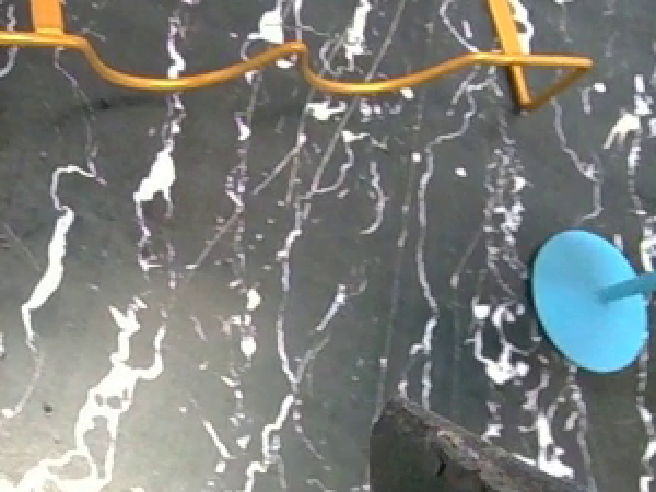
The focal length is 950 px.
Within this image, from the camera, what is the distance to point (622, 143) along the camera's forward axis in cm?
58.6

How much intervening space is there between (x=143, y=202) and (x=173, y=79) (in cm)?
6.0

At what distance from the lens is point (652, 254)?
22.35 inches

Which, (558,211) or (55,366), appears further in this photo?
(558,211)

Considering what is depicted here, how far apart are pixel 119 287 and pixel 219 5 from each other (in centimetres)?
16.0

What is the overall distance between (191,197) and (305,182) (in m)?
0.061

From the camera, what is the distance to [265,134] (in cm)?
45.8

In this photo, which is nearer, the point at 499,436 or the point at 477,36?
the point at 499,436

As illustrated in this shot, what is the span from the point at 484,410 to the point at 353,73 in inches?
7.00

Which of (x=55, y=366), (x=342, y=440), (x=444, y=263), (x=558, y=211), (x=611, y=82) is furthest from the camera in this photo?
(x=611, y=82)

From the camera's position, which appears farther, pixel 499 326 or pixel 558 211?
pixel 558 211

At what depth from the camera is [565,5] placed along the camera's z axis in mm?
602

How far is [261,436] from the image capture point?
1.325 ft

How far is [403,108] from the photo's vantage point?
1.673 feet

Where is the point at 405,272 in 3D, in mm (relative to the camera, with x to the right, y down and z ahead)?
(35, 13, 474)

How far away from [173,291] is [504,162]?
210 mm

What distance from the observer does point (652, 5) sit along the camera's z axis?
25.39 inches

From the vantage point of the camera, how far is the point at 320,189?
18.27 inches

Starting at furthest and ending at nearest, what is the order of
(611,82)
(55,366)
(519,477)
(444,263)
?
(611,82) > (444,263) > (55,366) > (519,477)

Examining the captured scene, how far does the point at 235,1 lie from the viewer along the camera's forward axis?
1.562 feet

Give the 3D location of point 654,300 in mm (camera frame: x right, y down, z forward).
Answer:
(169, 30, 556)

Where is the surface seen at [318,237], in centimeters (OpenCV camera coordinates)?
(-0.6, -0.4, 45.4)

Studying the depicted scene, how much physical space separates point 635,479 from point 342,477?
0.167m
